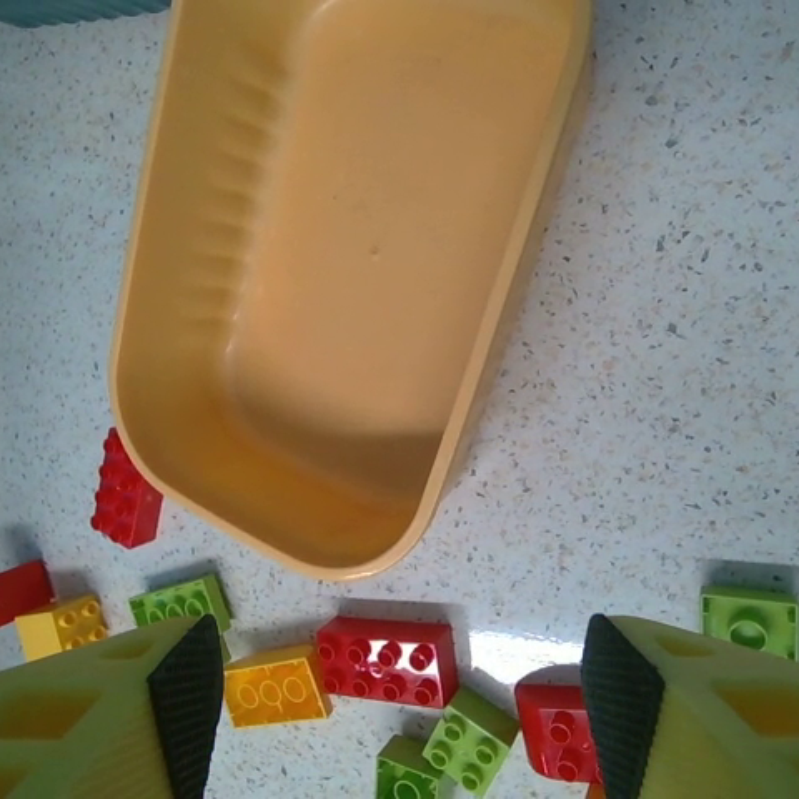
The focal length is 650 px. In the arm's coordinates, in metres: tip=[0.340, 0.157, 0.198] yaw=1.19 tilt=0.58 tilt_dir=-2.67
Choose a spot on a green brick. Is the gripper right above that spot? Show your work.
Green brick: pixel (758, 620)
Going straight down, the gripper lands at: (607, 451)
Error right in the image: about 0.056 m
Error up in the image: about -0.056 m
Image right, in the arm's axes = (cos(yaw), sin(yaw)) = (cos(1.19), sin(1.19)) = (0.372, 0.928)
Image up, in the arm's axes = (-sin(yaw), cos(yaw)) = (-0.928, 0.372)
Move = error right * image right + error up * image up = 0.056 * (0.372, 0.928) + (-0.056) * (-0.928, 0.372) = (0.073, 0.031) m
Target = tip + move = (0.340, 0.157) + (0.073, 0.031) = (0.413, 0.188) m
Length of the move = sqrt(0.073^2 + 0.031^2) = 0.079 m
Lined up (within 0.02 m)? 0.079 >= 0.02, so no
